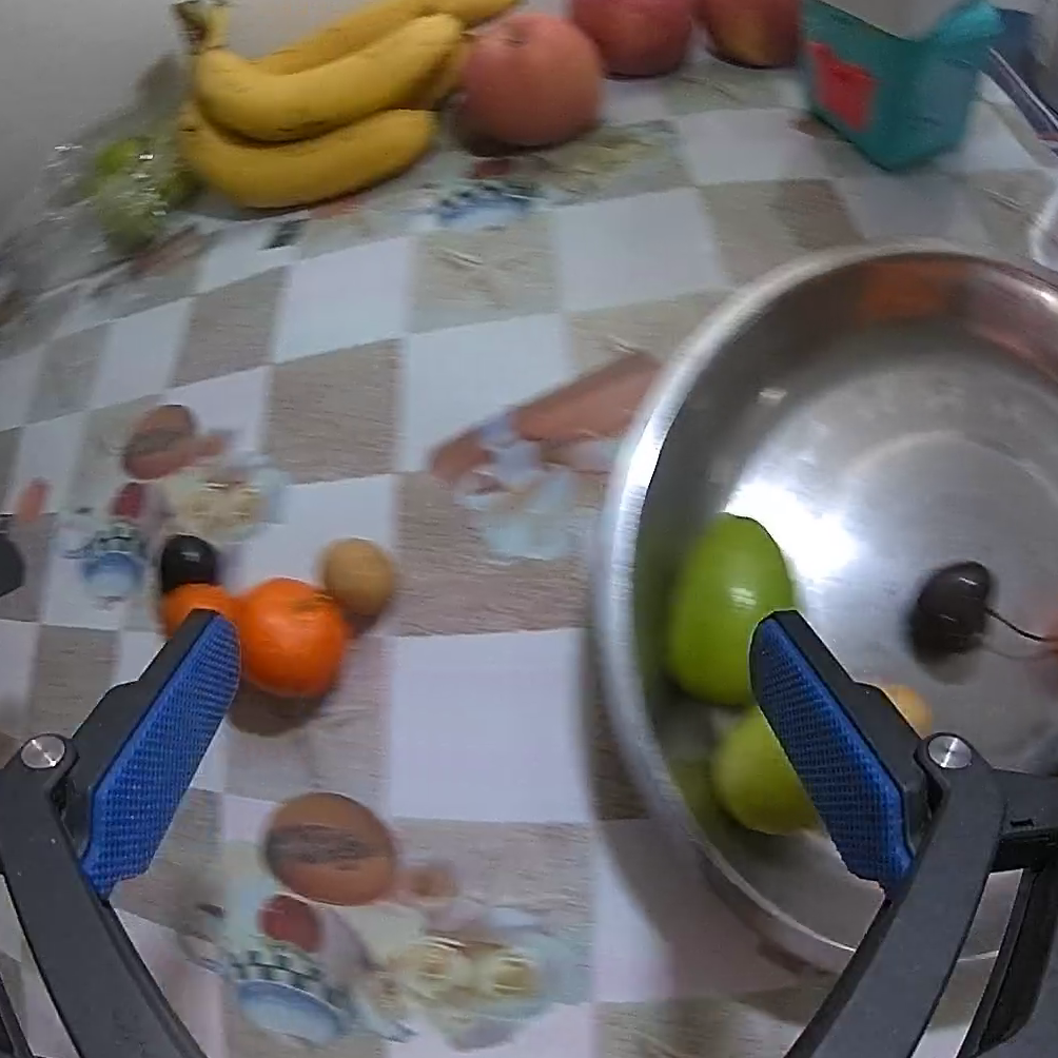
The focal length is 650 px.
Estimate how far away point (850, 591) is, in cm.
17.5
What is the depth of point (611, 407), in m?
0.227
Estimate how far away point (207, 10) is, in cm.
30.7
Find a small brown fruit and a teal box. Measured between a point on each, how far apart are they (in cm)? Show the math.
Small brown fruit: at (360, 573), depth ≈ 20.1 cm
Teal box: at (895, 71), depth ≈ 19.9 cm
Offset across the image ≈ 28.8 cm
Depth offset = 20.1 - 19.9 = 0.2 cm
Total distance = √(offset across the image² + depth offset²) = √(28.8² + 0.2²) = 28.8 cm
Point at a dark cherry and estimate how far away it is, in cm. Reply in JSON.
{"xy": [953, 606], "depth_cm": 14.4}
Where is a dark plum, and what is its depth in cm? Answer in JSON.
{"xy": [187, 561], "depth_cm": 22.4}
